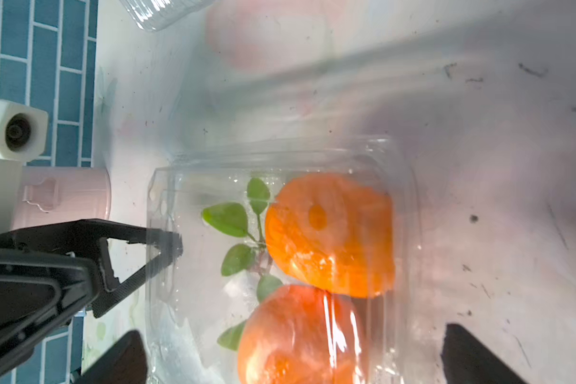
Q1. Is the fruit at 327,217 positioned less than 10 cm from the arm's fingertips? True or false?
A1. True

Q2. Which side of the fingers is the container at 276,336 on, and how far over? Tell me briefly.
A2. Estimate: 0.5 cm left.

Q3. if the hand moves 6 cm straight ahead, does it still fall short of the container at 276,336
True or false?
A3. False

